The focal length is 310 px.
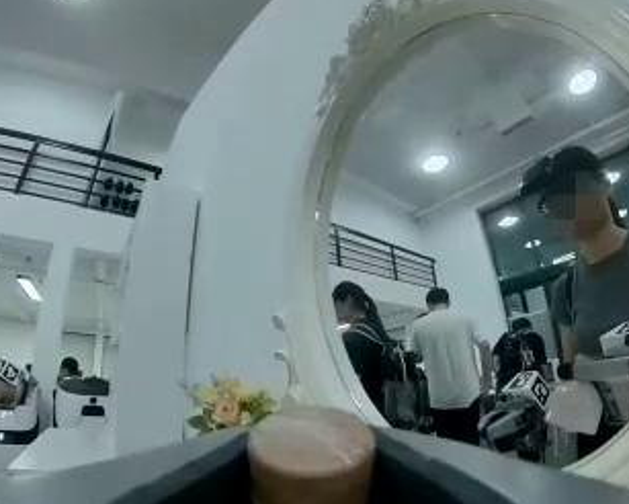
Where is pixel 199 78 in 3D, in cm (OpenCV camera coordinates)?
(-149.9, -230.7, 373.6)

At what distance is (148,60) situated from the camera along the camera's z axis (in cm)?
342.1

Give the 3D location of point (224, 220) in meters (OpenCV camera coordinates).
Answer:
(-0.293, -0.106, 0.992)

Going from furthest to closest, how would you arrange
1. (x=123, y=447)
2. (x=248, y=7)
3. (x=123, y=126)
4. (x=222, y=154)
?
(x=123, y=126)
(x=248, y=7)
(x=222, y=154)
(x=123, y=447)

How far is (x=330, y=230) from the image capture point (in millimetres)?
505

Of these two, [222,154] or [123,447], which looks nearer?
[123,447]

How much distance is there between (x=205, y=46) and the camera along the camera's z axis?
336.8cm

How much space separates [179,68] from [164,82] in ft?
1.023

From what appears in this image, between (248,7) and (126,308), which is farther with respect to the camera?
(248,7)

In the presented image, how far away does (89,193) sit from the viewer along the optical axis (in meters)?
3.147

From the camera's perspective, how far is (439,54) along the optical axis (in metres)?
0.380

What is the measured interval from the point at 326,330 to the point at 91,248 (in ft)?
10.523

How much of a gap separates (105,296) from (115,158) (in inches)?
66.13

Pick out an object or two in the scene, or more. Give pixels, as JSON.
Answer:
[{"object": "brown cap", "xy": [312, 466]}]

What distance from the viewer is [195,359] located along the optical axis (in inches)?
38.02

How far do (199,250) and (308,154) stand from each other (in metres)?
0.812

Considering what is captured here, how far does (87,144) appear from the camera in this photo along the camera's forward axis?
3440 millimetres

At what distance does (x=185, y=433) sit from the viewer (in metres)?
0.956
